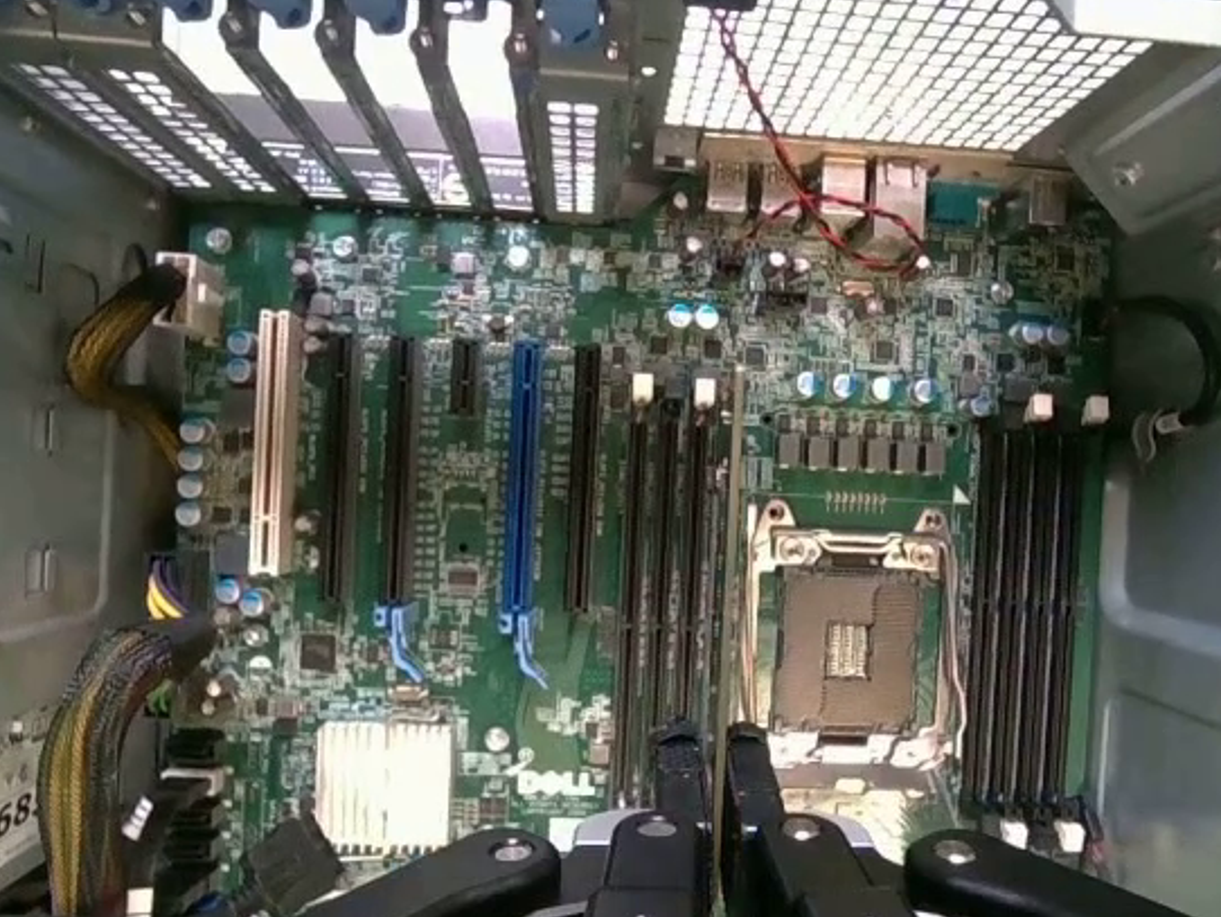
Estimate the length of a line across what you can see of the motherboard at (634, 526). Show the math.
Actual span ≈ 31.8 cm
Edges: (179, 544), (1095, 509)
Span in pixels = √((1095 - 179)² + (544 - 509)²) = 917 px
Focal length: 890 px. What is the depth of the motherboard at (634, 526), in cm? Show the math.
Distance = focal length · actual span / span in pixels = 890 · 31.8 / 917 = 30.9 cm
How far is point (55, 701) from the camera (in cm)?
24.6
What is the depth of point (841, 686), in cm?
30.8
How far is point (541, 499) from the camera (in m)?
0.304
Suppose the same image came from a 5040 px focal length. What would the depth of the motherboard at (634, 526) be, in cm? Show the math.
Distance = focal length · actual span / span in pixels = 5040 · 31.8 / 917 = 174.8 cm
